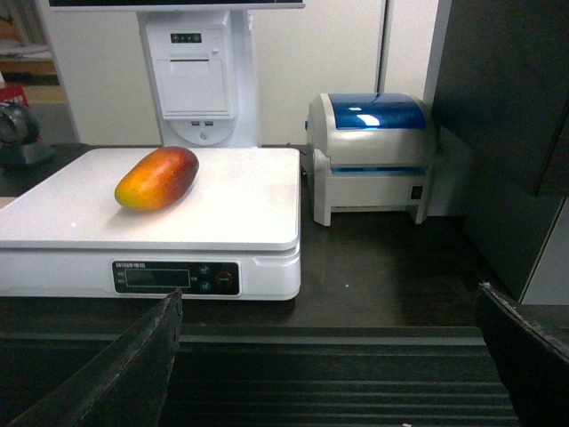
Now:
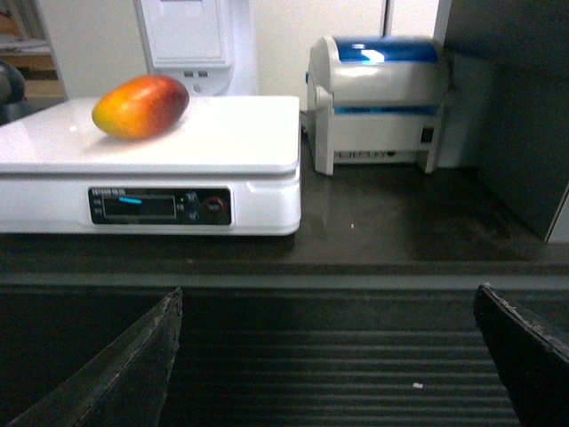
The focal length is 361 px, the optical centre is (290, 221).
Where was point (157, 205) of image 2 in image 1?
[174, 277]
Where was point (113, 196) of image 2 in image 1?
[134, 268]
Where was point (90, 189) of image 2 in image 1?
[114, 262]
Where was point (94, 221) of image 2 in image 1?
[117, 290]
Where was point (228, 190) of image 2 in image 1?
[236, 265]
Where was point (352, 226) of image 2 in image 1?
[347, 285]
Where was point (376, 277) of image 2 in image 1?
[367, 337]
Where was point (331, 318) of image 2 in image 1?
[327, 371]
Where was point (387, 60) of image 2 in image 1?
[380, 125]
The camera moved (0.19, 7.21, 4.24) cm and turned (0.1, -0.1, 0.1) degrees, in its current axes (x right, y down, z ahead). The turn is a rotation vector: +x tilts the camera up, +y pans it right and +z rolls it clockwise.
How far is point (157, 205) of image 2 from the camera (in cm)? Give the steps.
Match in image 1: (174, 277)
Lens distortion: small
Corrected for the turn = (174, 277) rotated by (-0.1, 0.1, -0.1) degrees = (175, 278)
Disparity in y = 278 - 205 = 73 px
Pixels from centre = 278 - 221 = 57 px
Depth = (focal length × move down - pixels from centre × move ahead) / disparity = (361 × 7.21 - 57 × 4.24) / 73 = (2602.81 - 241.68) / 73 = 2361.13 / 73 = 32.3 cm
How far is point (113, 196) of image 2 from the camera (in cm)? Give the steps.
Match in image 1: (134, 268)
Lens distortion: small
Corrected for the turn = (134, 268) rotated by (-0.1, 0.1, -0.1) degrees = (135, 269)
Disparity in y = 269 - 196 = 73 px
Pixels from centre = 269 - 221 = 48 px
Depth = (focal length × move down - pixels from centre × move ahead) / disparity = (361 × 7.21 - 48 × 4.24) / 73 = (2602.81 - 203.52) / 73 = 2399.29 / 73 = 32.9 cm
